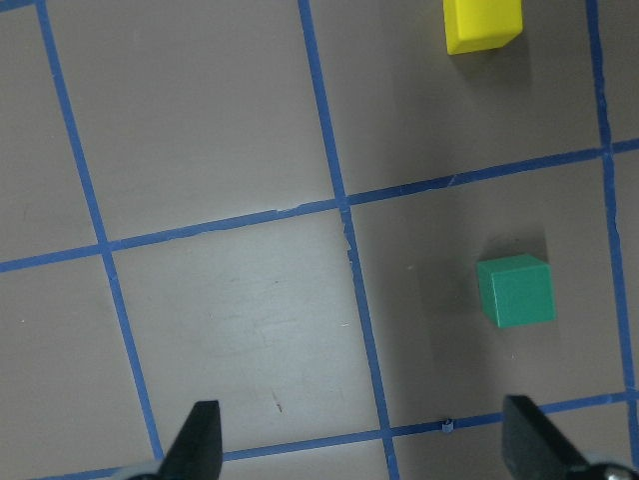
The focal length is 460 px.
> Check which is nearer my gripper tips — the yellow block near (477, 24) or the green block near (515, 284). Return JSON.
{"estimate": "green block"}
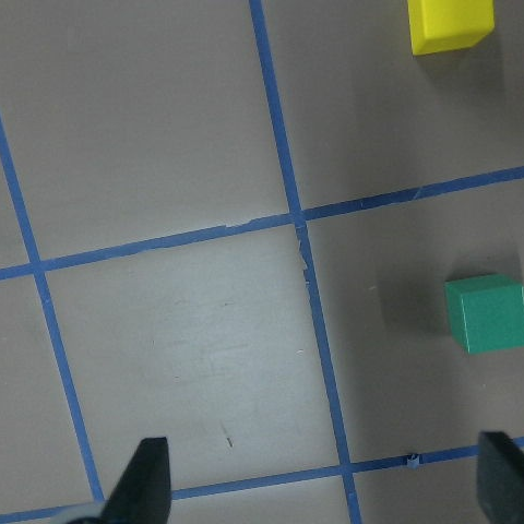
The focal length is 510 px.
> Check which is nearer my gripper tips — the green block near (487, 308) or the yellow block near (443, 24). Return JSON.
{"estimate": "green block"}
